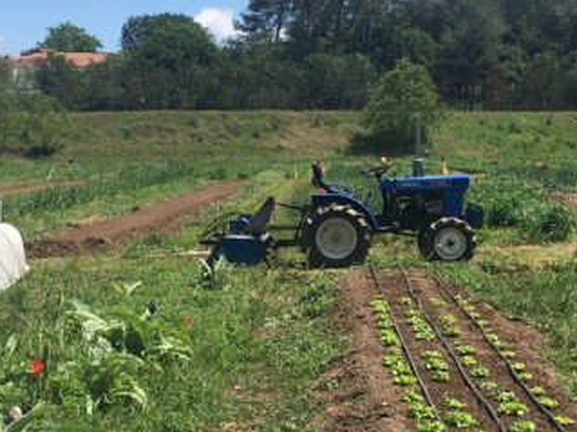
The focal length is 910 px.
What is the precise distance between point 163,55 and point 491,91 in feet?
86.3

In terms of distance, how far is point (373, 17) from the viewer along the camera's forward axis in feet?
257

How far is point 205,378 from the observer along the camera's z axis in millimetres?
7945

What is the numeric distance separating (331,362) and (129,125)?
47553 millimetres

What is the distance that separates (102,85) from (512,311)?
58.6 metres

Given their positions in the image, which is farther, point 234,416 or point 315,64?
point 315,64

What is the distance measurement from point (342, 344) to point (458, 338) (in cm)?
118

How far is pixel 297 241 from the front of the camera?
44.9 ft

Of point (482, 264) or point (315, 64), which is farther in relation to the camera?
point (315, 64)

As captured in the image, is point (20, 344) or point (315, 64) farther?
point (315, 64)

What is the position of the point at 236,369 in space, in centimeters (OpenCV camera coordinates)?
(-49, 145, 864)

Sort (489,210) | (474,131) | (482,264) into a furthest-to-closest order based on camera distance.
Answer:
(474,131), (489,210), (482,264)

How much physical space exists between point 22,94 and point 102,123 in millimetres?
10373

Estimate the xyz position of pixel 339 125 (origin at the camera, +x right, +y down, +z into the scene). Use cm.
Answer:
(317, -558, 5629)

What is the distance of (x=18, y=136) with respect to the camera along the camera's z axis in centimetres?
4957

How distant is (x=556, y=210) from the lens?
16.6 m

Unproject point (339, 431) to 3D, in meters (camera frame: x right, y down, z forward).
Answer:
(0.39, 1.63, 6.86)

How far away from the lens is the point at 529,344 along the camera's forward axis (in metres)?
9.12

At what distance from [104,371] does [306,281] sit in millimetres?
5809

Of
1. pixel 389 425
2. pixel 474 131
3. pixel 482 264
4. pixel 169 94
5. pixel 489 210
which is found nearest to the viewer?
pixel 389 425

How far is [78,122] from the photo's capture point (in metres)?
54.7

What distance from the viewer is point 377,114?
49.7 metres

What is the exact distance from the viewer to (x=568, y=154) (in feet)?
158
